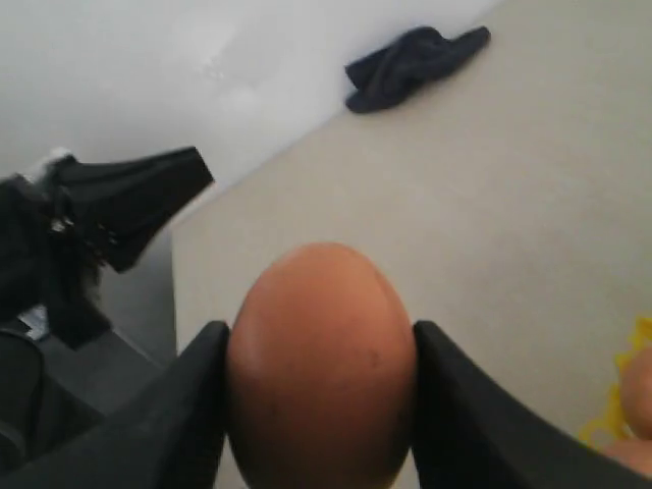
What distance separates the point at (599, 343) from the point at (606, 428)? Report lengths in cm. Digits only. 5
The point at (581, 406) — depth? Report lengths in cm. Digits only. 28
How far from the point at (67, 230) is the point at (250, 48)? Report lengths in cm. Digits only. 47
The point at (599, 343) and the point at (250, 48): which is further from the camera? point at (250, 48)
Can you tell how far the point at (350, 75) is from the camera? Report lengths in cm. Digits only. 74
